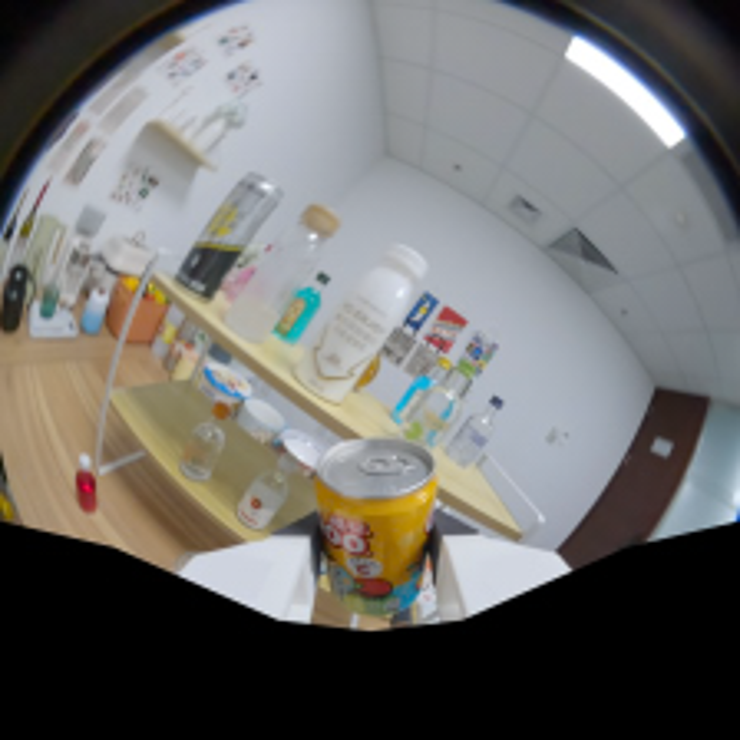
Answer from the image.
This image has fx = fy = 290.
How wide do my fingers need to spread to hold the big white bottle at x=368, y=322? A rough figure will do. roughly 4 centimeters
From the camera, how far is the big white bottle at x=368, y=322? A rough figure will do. Roughly 23 centimeters from the viewpoint.
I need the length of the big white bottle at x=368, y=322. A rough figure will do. around 14 centimeters
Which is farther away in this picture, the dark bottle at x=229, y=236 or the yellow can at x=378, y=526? The dark bottle, I'd say.
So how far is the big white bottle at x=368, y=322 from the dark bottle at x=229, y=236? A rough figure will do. About 17 centimeters, straight-line.
